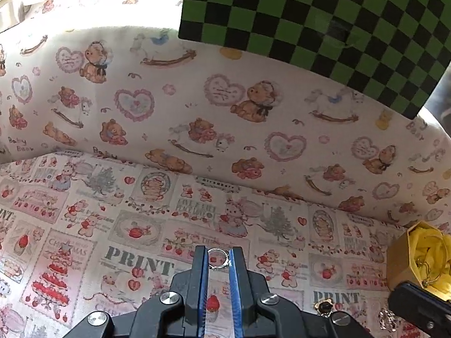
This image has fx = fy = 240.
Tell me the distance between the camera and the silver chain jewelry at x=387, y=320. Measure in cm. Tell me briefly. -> Roughly 16.4 cm from the viewpoint.
